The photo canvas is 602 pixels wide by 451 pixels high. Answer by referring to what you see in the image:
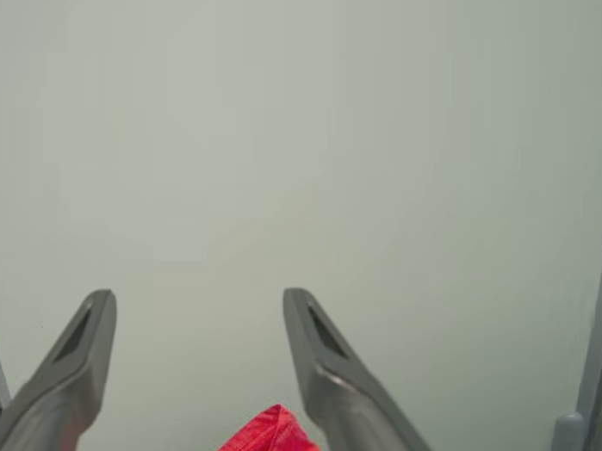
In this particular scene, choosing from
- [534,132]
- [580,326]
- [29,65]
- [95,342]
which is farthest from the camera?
[580,326]

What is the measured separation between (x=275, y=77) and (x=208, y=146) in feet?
0.411

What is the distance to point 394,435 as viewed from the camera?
67mm

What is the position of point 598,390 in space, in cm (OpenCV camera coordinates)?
(45.3, 25.6, 71.3)

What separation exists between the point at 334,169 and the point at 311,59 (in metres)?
0.145

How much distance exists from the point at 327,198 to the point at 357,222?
5.5 cm

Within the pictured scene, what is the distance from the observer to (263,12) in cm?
56.3

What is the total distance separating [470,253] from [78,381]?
0.641 m

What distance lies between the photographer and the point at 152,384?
0.665 m

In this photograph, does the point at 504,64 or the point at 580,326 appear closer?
the point at 504,64

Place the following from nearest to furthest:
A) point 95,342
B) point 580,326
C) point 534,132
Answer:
point 95,342
point 534,132
point 580,326

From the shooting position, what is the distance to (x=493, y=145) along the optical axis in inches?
24.49

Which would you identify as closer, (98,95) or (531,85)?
(98,95)

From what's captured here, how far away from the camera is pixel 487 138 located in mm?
619

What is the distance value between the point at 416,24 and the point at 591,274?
42.1 cm

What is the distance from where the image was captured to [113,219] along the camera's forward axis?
600 millimetres

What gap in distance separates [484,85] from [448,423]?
19.74 inches

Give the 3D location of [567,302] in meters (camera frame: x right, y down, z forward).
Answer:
(0.374, 0.113, 0.672)

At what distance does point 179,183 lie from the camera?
1.963 ft

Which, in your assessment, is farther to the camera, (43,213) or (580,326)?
(580,326)

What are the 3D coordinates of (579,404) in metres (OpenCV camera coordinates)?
(0.424, 0.278, 0.708)

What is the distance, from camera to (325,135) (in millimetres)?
603

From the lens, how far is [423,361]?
0.677 meters
